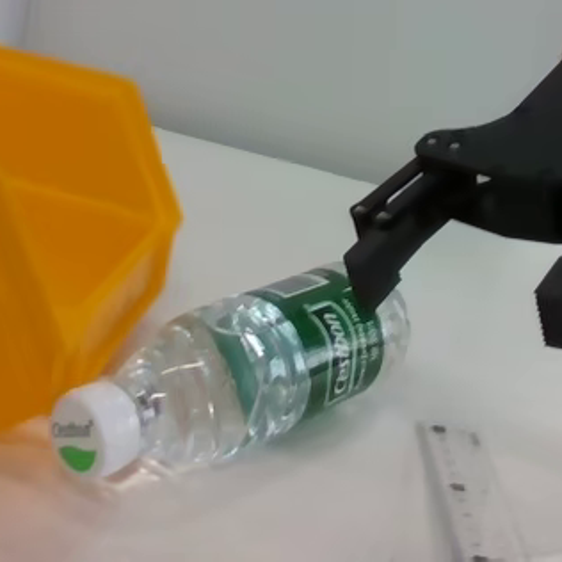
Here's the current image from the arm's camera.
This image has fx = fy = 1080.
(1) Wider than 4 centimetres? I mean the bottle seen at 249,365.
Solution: yes
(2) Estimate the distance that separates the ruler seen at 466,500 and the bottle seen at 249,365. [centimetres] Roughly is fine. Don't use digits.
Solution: eleven centimetres
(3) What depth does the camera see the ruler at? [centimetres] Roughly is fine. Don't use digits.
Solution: forty-five centimetres
